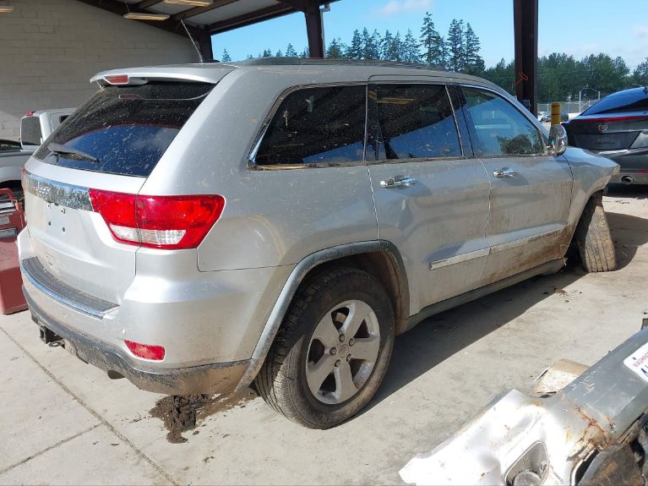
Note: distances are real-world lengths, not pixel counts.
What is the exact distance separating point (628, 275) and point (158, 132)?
4420 millimetres

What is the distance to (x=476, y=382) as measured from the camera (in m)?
3.31

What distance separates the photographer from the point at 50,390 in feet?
11.2

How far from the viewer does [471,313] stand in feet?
14.3

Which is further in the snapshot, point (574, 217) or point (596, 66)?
point (596, 66)

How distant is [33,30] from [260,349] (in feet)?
55.1

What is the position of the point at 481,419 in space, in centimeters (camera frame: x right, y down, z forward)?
(60, 67, 208)

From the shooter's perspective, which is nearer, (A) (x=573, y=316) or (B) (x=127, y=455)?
(B) (x=127, y=455)

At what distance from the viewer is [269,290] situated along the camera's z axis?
7.96 ft

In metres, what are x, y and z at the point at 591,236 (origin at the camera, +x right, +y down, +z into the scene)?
(2.40, -0.06, 4.94)

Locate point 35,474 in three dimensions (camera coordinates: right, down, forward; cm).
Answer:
(-139, 112, 265)

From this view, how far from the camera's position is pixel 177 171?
224 cm

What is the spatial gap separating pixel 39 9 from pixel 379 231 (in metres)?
16.8

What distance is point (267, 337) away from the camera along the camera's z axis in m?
2.47

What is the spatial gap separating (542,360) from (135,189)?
269 cm

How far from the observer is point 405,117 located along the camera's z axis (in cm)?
322

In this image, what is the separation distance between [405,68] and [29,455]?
300 cm

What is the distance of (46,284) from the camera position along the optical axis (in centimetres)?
279

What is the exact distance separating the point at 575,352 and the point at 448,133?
1647 mm

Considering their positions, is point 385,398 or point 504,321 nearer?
point 385,398

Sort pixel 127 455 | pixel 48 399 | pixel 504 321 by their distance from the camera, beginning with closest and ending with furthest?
pixel 127 455 < pixel 48 399 < pixel 504 321

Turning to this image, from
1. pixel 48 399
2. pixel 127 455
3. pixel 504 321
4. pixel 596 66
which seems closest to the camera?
pixel 127 455

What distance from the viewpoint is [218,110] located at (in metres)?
2.40
